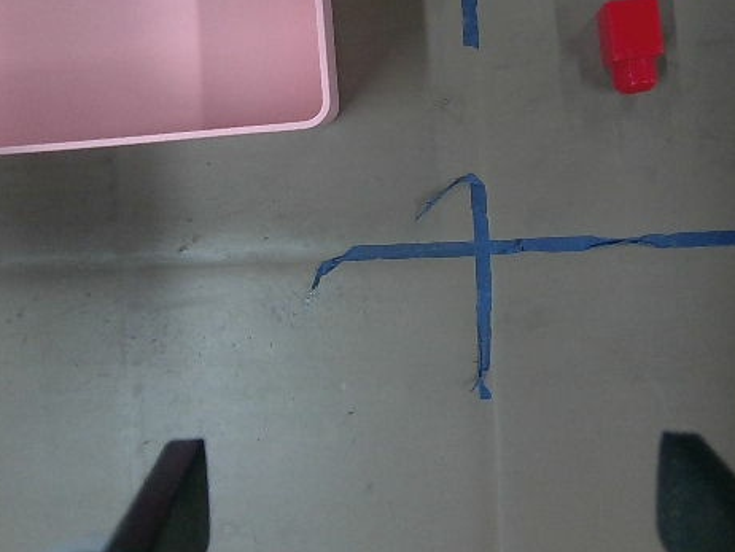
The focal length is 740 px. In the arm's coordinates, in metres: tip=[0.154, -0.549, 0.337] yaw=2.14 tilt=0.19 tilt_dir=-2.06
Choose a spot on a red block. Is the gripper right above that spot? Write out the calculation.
Red block: pixel (630, 19)
Going straight down, the gripper lands at: (442, 297)
Error right in the image: about 0.119 m
Error up in the image: about 0.172 m
Image right, in the arm's axes = (cos(yaw), sin(yaw)) = (cos(2.14), sin(2.14)) = (-0.539, 0.842)
Image up, in the arm's axes = (-sin(yaw), cos(yaw)) = (-0.842, -0.539)
Move = error right * image right + error up * image up = 0.119 * (-0.539, 0.842) + 0.172 * (-0.842, -0.539) = (-0.209, 0.007) m
Goal = tip + move = (0.154, -0.549) + (-0.209, 0.007) = (-0.055, -0.542) m
Length of the move = sqrt((-0.209)^2 + 0.007^2) = 0.209 m
Lined up (within 0.02 m)? 0.209 >= 0.02, so no
